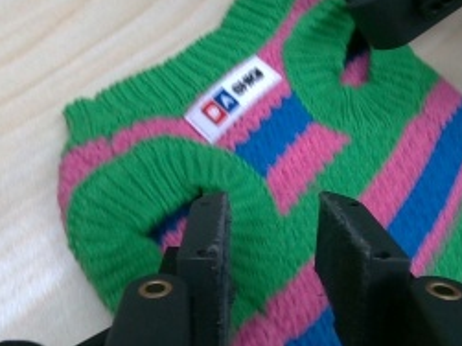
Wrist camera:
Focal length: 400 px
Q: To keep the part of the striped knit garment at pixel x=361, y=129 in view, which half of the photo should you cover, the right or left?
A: Left
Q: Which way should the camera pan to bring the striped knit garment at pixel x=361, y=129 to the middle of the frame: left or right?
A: Right
